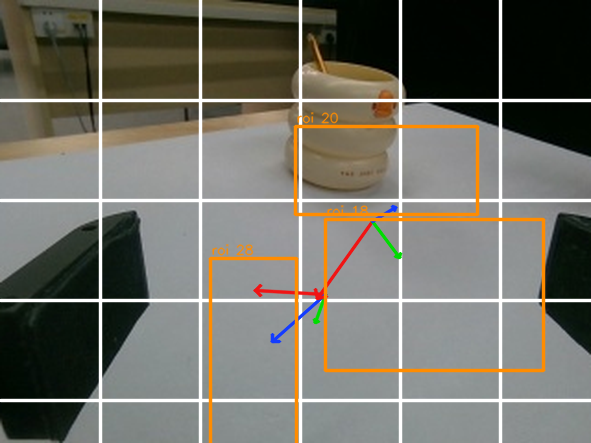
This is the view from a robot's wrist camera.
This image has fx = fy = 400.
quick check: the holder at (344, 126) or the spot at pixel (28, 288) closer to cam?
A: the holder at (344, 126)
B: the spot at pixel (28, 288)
B: the spot at pixel (28, 288)
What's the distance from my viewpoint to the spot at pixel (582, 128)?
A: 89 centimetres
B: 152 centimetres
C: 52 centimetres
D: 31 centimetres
A: 89 centimetres
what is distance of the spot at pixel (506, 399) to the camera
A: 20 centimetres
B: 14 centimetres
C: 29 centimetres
A: 20 centimetres
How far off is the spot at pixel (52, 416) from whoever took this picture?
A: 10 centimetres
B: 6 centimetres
B: 6 centimetres
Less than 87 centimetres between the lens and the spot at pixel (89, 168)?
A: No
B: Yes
B: Yes
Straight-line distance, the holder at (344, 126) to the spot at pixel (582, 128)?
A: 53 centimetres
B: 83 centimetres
B: 83 centimetres
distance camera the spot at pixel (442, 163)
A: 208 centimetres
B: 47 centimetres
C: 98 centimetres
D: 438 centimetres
B: 47 centimetres
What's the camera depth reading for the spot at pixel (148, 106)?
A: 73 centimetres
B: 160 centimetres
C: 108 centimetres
B: 160 centimetres
